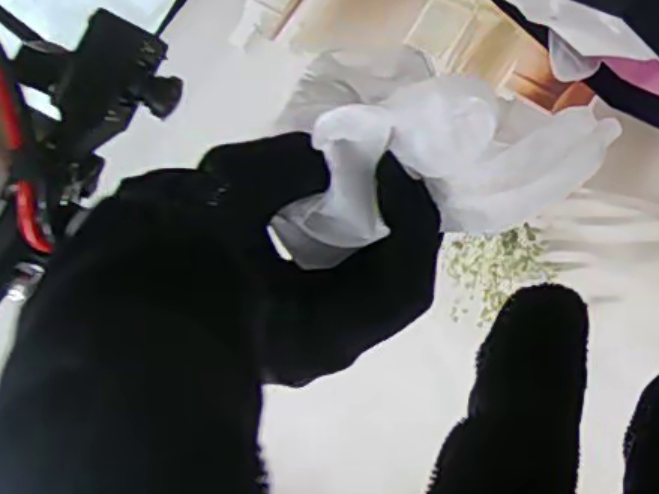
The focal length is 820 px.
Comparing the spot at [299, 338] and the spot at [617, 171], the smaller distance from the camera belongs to the spot at [299, 338].
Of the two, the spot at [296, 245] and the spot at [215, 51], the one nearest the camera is the spot at [296, 245].
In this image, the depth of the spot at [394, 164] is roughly 31.4 cm.
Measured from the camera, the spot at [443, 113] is 30.5 cm away.
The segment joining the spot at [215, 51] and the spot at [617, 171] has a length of 68.3 cm.
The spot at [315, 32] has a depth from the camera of 107.1 cm.
